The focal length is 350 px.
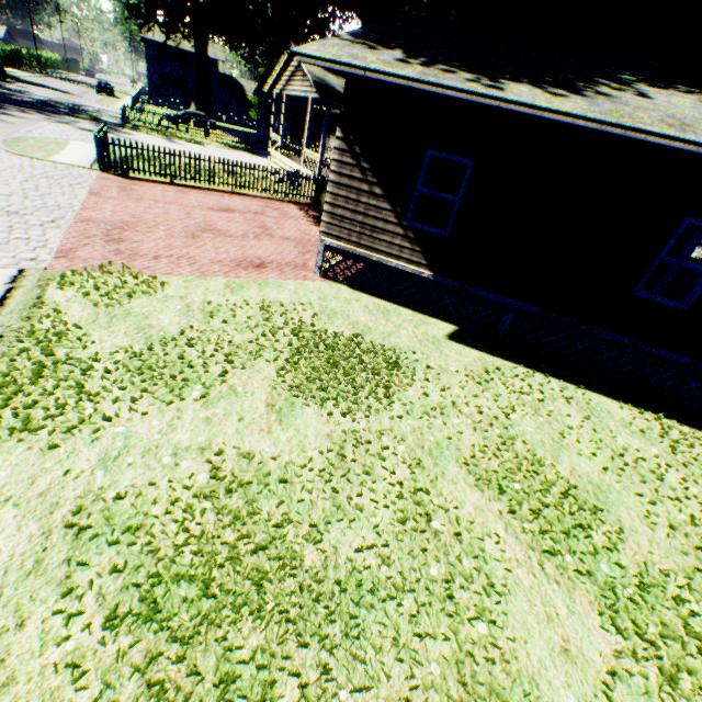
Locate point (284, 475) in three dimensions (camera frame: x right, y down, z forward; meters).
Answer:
(-0.77, 1.45, 4.09)

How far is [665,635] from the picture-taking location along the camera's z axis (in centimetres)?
353

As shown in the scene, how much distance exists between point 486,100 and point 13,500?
810cm

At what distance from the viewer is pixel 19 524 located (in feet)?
10.2

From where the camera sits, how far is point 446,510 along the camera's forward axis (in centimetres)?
419

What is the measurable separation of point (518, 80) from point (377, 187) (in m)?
3.18

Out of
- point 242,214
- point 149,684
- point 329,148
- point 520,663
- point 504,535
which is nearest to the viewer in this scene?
point 149,684

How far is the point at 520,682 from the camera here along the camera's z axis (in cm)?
295

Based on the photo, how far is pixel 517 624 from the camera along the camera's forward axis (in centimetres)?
333

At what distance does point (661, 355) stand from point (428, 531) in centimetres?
728

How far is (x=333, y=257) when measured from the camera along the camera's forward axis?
9.30m

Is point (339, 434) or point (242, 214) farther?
point (242, 214)

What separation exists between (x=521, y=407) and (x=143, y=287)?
24.9 feet

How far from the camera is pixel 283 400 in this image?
5.21m

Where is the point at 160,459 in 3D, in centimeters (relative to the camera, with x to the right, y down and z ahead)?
(-214, 122, 395)

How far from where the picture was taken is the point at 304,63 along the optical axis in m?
6.48

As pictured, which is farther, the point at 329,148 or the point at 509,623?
the point at 329,148

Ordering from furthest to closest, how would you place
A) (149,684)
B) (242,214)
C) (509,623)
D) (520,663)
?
(242,214) > (509,623) > (520,663) > (149,684)

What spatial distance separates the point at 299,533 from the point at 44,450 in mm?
2861

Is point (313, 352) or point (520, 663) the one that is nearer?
point (520, 663)

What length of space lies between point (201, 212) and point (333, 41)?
7.25 m

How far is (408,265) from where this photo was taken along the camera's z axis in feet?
28.2

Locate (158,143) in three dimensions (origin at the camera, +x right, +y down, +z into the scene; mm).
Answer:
(-12888, -13916, 23500)
